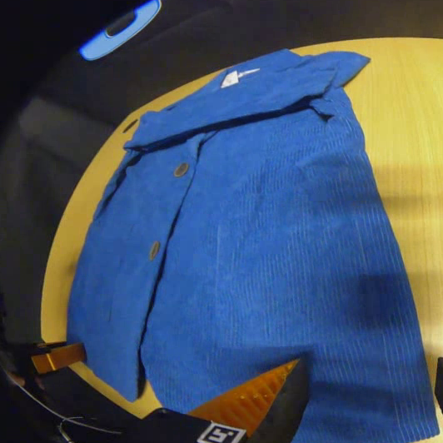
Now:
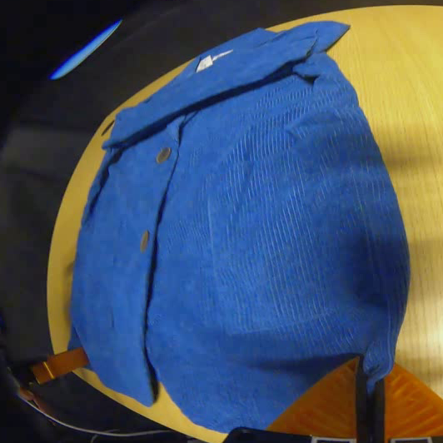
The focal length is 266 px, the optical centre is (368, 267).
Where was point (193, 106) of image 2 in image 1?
[214, 125]
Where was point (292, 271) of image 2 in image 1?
[285, 302]
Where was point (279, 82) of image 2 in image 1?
[297, 113]
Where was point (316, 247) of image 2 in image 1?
[308, 283]
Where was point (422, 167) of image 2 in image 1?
[413, 218]
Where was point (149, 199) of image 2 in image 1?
[162, 211]
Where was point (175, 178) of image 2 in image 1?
[189, 196]
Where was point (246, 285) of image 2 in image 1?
[242, 307]
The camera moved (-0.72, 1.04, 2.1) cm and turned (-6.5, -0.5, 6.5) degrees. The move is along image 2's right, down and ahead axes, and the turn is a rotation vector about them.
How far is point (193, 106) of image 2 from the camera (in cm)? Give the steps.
Match in image 1: (214, 125)
Lens distortion: too large to triangulate
Estimated depth ≈ 20.9 cm
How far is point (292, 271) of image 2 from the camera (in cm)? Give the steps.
Match in image 1: (285, 302)
Lens distortion: too large to triangulate
Estimated depth ≈ 15.8 cm
